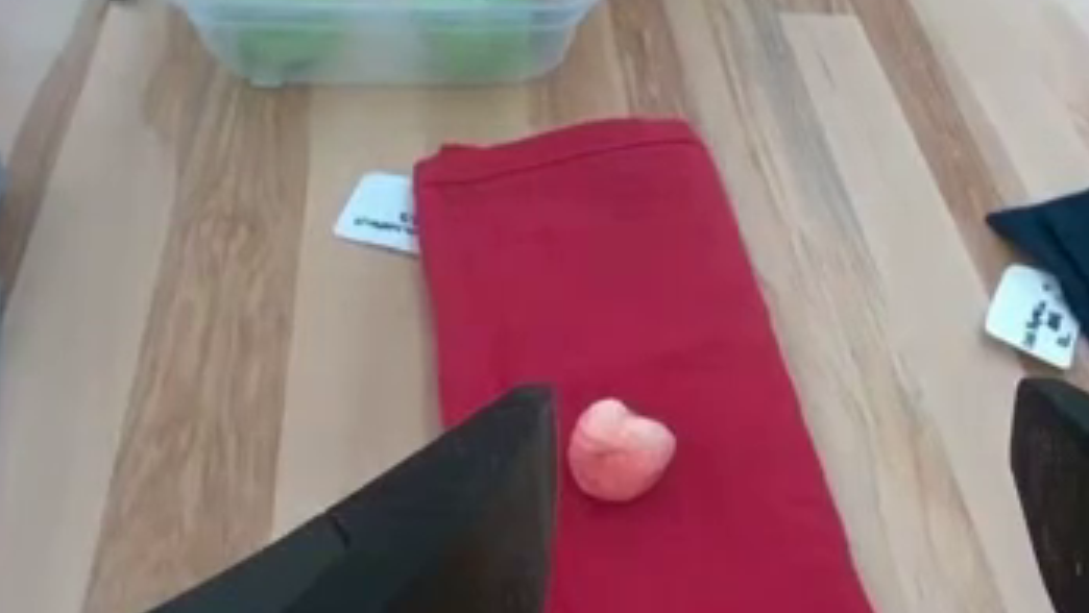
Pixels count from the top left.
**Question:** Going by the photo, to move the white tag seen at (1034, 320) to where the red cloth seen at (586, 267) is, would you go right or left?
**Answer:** left

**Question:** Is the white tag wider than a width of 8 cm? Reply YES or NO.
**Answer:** NO

